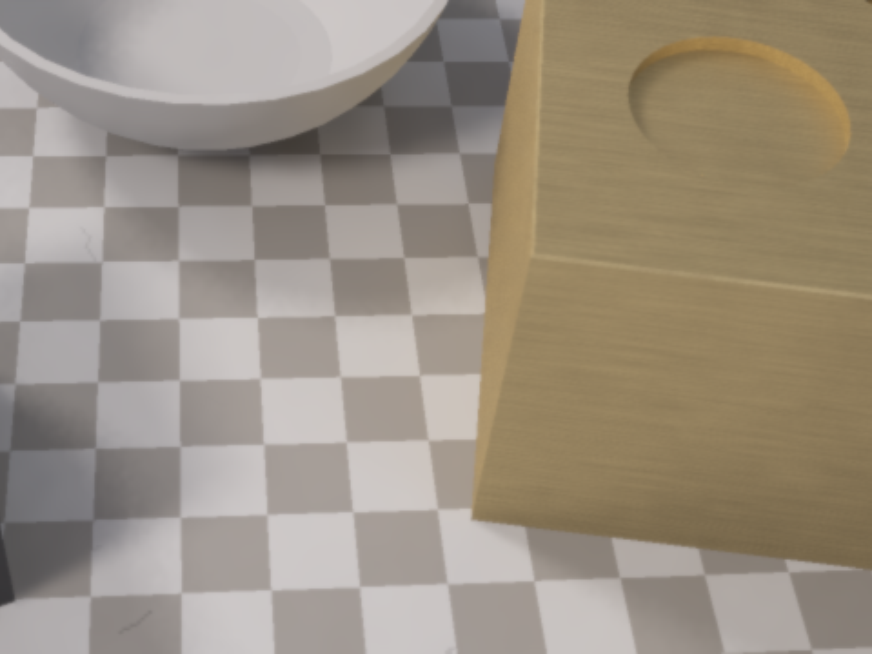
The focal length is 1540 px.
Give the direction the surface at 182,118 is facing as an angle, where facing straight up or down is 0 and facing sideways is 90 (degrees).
70
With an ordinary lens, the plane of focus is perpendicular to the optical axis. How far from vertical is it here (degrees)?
49
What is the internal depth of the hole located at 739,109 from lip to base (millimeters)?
3
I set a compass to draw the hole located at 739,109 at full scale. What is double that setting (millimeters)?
40
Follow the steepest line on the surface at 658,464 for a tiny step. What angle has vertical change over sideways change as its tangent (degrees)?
90
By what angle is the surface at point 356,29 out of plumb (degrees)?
50
